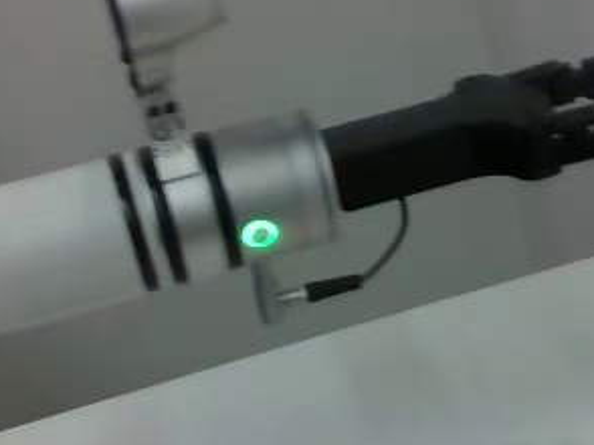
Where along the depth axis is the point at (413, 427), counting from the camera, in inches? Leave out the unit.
27.7
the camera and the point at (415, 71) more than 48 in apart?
Yes.
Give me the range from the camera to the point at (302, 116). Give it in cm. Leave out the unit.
49.8
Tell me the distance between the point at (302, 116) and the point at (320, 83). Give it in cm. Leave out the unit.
111.6
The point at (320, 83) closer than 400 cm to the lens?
Yes.
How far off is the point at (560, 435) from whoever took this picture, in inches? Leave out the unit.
25.8
